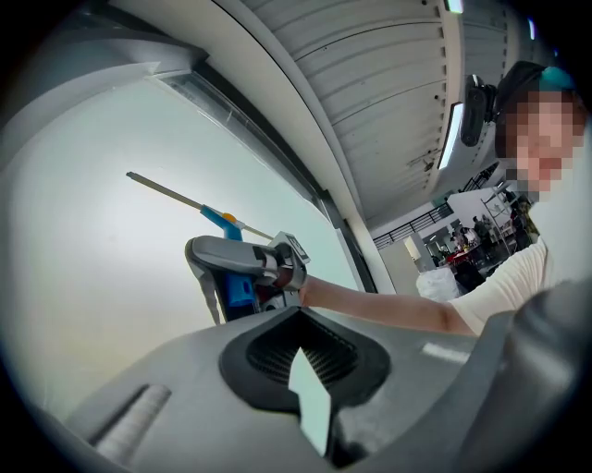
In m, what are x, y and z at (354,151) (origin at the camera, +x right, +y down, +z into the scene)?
(0.707, -1.050, 1.494)

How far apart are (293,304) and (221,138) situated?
50.5 cm

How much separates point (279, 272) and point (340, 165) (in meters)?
1.600

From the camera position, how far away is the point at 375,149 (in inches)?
58.69

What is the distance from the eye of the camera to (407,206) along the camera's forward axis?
9.164ft

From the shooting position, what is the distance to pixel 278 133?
90.8 cm

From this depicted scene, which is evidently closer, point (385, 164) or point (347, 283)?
point (347, 283)

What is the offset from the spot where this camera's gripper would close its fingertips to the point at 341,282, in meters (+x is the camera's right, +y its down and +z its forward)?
(0.246, 0.208, 0.648)

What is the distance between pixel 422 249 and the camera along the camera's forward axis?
111.41 inches

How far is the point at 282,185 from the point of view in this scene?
0.638 meters

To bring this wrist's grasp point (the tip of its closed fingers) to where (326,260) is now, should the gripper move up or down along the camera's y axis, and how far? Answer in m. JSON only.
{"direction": "down", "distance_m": 0.065}

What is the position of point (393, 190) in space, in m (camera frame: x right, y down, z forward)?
(1.913, -0.920, 2.381)

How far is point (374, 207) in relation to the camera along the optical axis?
9.082ft

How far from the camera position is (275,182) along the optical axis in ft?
1.873

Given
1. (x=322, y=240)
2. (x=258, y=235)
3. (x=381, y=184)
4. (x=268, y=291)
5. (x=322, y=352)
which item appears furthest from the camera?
(x=381, y=184)

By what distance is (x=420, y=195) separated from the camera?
2.643m

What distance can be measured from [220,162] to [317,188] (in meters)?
1.303

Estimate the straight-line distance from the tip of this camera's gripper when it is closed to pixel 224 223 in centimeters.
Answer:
15.9

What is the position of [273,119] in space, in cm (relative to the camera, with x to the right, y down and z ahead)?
(-16.9, -82.9, 80.4)

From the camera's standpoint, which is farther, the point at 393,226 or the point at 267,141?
the point at 393,226

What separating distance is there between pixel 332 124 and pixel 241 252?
1578 mm

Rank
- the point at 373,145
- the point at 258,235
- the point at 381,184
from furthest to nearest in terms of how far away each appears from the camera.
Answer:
the point at 381,184 → the point at 373,145 → the point at 258,235

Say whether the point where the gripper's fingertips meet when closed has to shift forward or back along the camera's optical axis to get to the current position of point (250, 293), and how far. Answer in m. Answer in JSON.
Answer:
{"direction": "forward", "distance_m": 0.033}

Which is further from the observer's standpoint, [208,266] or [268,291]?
[268,291]

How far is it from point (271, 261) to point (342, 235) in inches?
49.48

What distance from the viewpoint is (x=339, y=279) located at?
0.740m

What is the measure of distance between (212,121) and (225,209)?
360 mm
